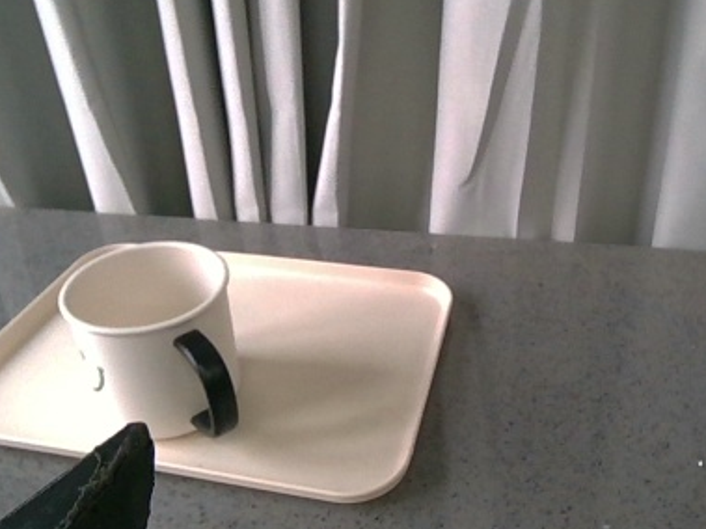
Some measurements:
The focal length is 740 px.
What distance separates the surface at x=431, y=515 from the camera in millimetres? -> It's roughly 385 mm from the lens.
Between the surface at x=30, y=177 and the surface at x=658, y=315, what's closest to the camera? -> The surface at x=658, y=315 is the nearer one.
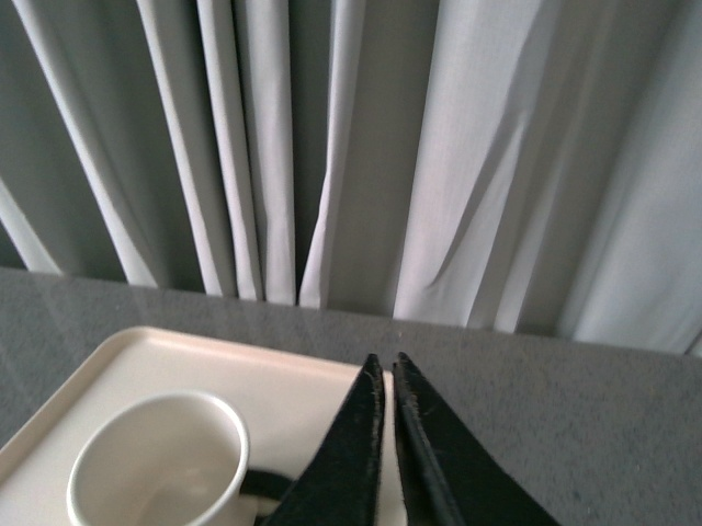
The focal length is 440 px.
What distance separates the surface at x=8, y=331 from the camera in millimetres? -> It's roughly 456 mm from the lens.
Between the surface at x=200, y=340 and the surface at x=44, y=492, what's closest to the camera? -> The surface at x=44, y=492 is the nearer one.
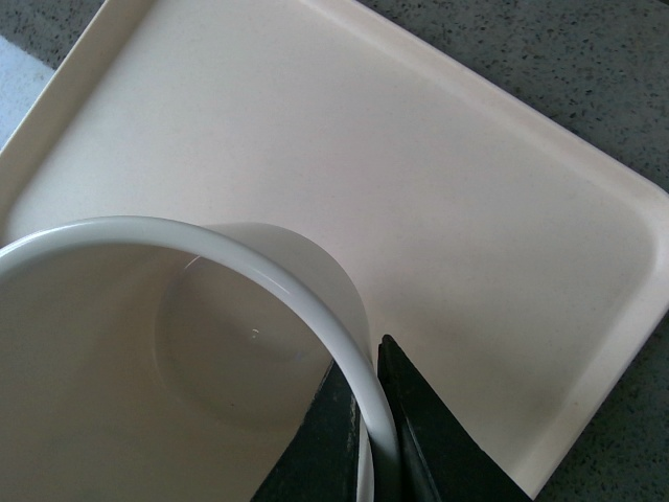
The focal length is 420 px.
What distance separates the surface at x=185, y=370 from the camera in millimetres? -> It's roughly 161 mm from the lens.
Between the surface at x=3, y=241 and the surface at x=266, y=338, what's closest to the camera? -> The surface at x=266, y=338 is the nearer one.
